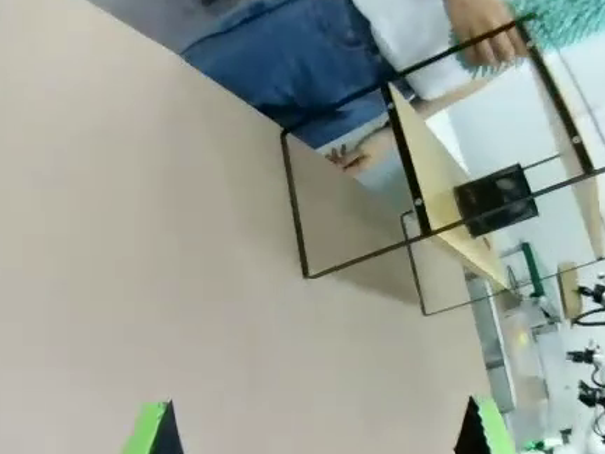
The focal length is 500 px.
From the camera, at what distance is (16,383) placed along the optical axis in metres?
0.269

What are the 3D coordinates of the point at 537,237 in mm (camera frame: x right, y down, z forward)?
(1789, 50, 3586)

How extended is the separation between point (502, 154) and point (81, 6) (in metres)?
3.294

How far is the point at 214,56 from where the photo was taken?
0.842 metres

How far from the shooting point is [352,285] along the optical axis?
708 millimetres

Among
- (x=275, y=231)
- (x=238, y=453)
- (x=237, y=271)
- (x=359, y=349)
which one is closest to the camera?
(x=238, y=453)

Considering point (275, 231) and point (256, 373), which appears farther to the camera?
point (275, 231)

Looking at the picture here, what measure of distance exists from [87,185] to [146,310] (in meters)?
0.112

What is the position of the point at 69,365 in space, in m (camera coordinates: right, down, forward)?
(-0.158, 0.090, 0.308)

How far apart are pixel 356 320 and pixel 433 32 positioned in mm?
458

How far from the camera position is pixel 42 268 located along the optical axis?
32.1 cm

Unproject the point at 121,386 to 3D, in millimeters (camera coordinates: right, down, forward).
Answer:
(-132, 113, 336)

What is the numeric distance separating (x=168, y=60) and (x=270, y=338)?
12.97 inches

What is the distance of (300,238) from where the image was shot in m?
0.632

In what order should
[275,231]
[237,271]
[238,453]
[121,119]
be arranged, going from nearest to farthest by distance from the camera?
[238,453] < [121,119] < [237,271] < [275,231]

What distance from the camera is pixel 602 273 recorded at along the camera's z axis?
10.574 ft

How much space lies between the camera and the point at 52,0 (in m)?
0.420

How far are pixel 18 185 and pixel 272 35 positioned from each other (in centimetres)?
57.1

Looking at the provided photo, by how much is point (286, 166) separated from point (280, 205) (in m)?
0.070

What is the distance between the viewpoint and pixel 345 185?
821mm

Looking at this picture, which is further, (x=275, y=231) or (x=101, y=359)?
(x=275, y=231)

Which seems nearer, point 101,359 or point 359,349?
point 101,359

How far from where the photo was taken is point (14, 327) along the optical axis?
28.4 centimetres
